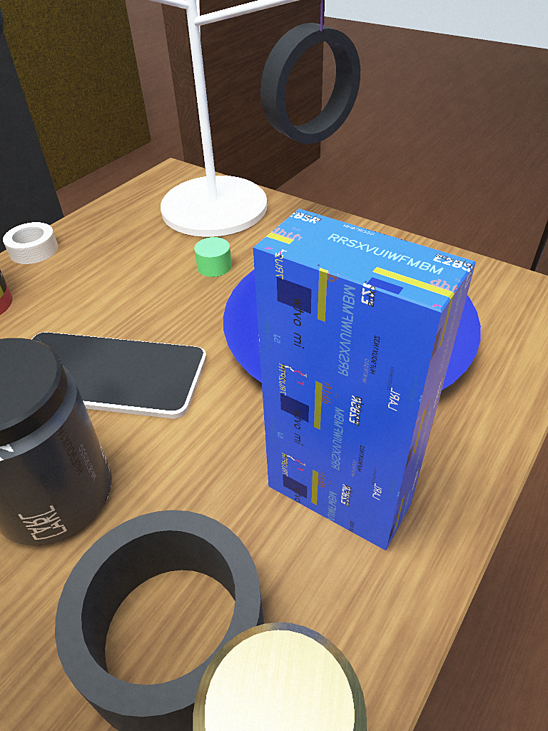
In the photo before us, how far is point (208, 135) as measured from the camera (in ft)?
1.901

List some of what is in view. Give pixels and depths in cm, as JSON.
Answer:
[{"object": "box", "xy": [352, 365], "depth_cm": 25.7}, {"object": "phone", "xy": [130, 372], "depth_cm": 45.0}]

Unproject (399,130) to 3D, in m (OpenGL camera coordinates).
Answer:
(0.645, 1.208, -2.895)

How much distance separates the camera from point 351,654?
304 mm

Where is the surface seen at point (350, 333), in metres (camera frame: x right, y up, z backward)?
(0.033, 0.014, -0.245)

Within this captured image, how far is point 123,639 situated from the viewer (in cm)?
31.3

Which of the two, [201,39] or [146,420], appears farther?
[201,39]

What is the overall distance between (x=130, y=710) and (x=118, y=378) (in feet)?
0.825

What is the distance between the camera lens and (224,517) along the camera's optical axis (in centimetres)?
36.5

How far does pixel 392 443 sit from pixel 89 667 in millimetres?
176

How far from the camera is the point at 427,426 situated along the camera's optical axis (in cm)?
29.4

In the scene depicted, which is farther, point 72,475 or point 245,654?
point 72,475

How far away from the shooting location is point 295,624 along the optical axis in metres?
0.189

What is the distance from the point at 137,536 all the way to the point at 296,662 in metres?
0.150

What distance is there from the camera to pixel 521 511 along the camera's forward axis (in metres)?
1.336

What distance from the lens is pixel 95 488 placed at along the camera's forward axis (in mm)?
353

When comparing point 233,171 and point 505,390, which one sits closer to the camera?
point 505,390

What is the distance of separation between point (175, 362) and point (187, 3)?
0.319 m
